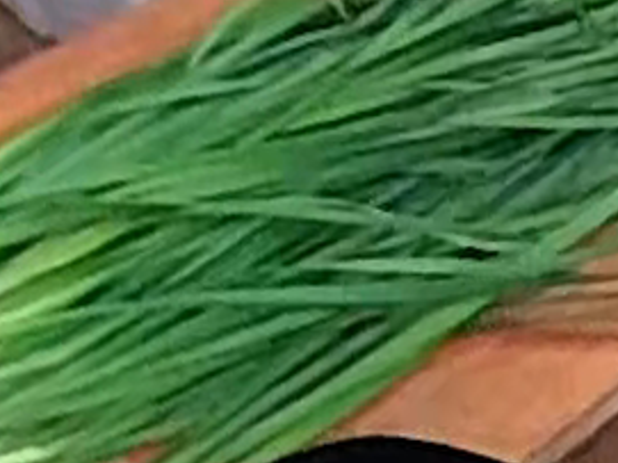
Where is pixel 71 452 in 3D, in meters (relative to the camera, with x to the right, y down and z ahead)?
(-0.089, 0.084, 0.665)

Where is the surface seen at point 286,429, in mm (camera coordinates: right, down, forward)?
(-9, 78, 677)

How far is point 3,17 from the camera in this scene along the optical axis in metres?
1.355

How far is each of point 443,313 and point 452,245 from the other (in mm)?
29

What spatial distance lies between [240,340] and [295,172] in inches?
2.89

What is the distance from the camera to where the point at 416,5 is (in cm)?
77.5

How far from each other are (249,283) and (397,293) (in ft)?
0.198

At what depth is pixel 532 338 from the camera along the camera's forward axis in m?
0.702

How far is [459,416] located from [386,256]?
0.232 feet

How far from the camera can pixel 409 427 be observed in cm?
68.2

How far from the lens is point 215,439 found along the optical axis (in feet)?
2.202

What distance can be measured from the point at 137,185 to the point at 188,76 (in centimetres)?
7.1

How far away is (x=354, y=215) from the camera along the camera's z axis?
0.696m

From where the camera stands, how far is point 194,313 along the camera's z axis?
672 mm

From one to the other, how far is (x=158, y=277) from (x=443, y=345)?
0.388 feet

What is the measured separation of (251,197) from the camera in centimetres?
68.8

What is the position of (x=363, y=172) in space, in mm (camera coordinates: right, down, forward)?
(23, -24, 712)

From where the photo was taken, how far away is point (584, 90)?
75.4 cm
